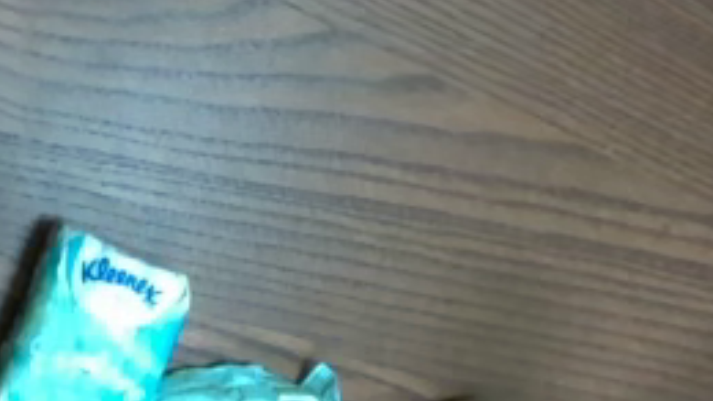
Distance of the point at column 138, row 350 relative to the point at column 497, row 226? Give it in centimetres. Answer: I'd say 17.4 cm.
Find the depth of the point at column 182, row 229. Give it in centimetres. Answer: 32.7 cm or so.
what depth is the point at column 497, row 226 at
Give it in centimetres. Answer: The point at column 497, row 226 sits about 39.8 cm away.
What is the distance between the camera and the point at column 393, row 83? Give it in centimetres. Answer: Approximately 36.8 cm.
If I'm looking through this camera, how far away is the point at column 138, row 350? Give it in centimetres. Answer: Maybe 29.0 cm.
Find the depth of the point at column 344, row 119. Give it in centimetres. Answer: I'd say 35.8 cm.
